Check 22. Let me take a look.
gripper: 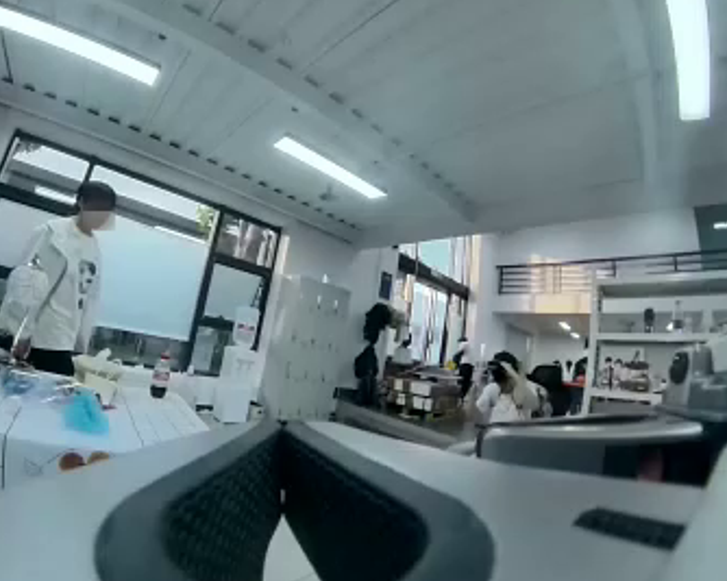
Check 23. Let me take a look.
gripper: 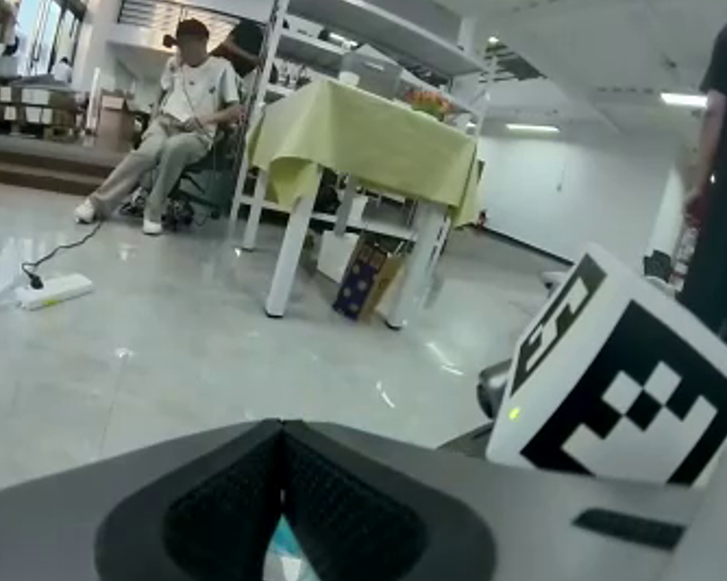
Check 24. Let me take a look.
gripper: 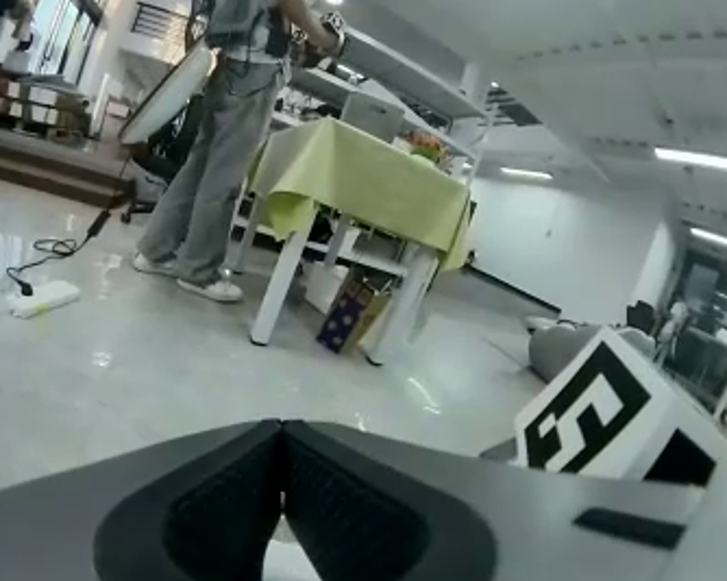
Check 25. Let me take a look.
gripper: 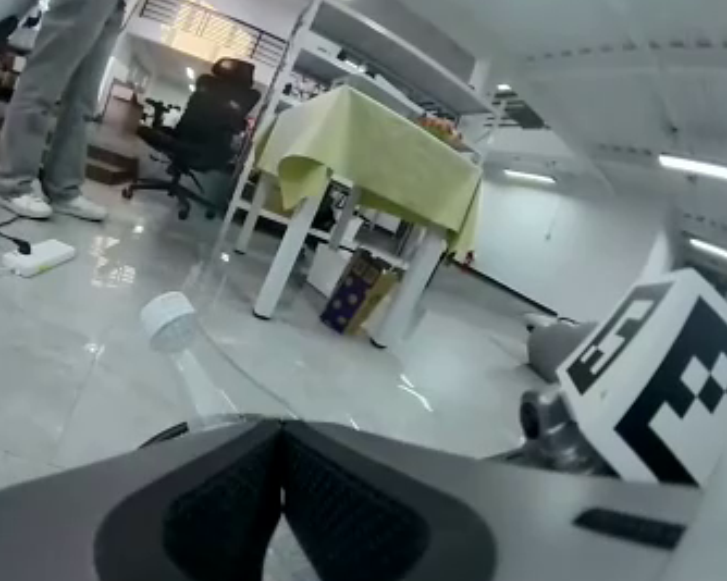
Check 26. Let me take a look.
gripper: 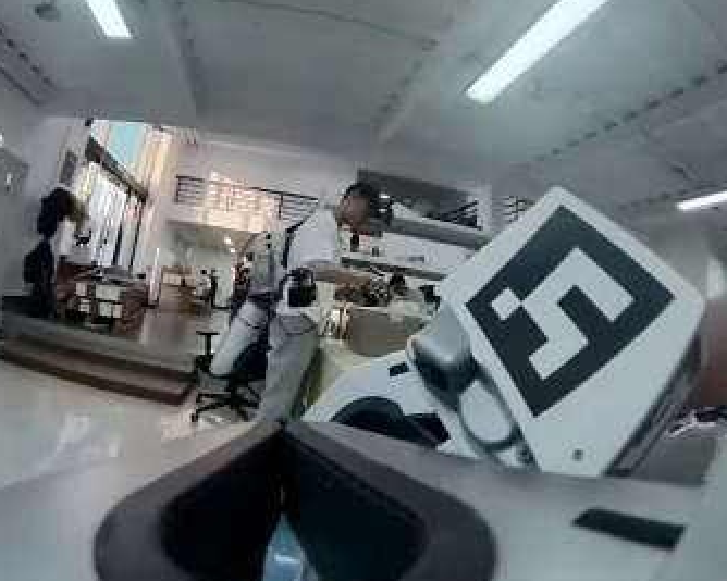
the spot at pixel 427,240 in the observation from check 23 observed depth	1.23m
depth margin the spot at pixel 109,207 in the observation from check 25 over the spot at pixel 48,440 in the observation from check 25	0.97m
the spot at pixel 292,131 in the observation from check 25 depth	1.10m
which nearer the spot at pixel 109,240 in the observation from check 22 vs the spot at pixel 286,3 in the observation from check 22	the spot at pixel 286,3 in the observation from check 22
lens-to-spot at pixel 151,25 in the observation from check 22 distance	1.26m
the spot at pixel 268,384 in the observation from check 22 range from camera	3.76m
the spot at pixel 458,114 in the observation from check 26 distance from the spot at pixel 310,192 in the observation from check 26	2.65m
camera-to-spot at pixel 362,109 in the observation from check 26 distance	3.00m
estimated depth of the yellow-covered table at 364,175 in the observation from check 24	0.96m
